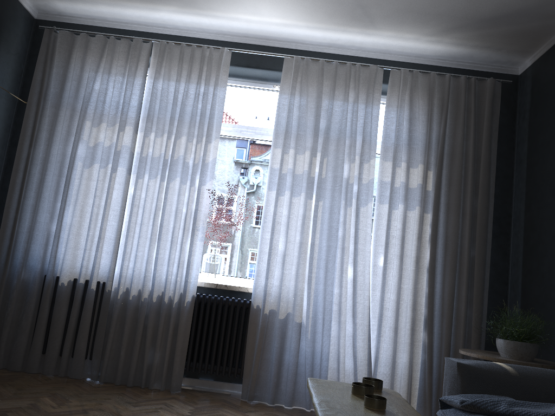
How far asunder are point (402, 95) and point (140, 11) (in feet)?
7.55

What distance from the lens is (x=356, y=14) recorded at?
12.1 ft

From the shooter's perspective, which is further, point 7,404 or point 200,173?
point 200,173

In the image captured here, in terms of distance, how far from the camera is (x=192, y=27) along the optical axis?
165 inches

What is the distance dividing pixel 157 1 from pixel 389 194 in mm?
2416

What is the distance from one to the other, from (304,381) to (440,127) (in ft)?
7.54

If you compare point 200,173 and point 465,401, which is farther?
point 200,173

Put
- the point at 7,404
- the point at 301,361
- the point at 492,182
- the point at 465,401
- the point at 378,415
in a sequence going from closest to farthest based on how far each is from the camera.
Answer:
1. the point at 378,415
2. the point at 465,401
3. the point at 7,404
4. the point at 301,361
5. the point at 492,182

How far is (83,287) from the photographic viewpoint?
12.3 feet

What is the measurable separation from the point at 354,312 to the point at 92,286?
2.02m

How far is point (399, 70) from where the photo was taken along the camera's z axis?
4.01m

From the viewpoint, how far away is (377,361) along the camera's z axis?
11.9 ft

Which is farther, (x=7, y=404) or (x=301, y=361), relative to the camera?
(x=301, y=361)

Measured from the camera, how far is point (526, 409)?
205 cm

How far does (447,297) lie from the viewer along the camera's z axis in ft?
12.1

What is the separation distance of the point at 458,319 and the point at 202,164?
7.65ft

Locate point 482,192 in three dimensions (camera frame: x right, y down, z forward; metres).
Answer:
(1.63, -0.19, 3.82)

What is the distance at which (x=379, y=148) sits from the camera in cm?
430

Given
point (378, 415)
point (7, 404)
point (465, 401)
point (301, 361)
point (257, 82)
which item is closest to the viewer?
point (378, 415)

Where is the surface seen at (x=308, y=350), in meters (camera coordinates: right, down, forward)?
(0.23, 1.01, 3.61)

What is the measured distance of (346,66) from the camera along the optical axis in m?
4.01

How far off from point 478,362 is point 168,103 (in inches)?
117

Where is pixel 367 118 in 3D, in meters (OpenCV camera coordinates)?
(0.73, -0.79, 3.91)
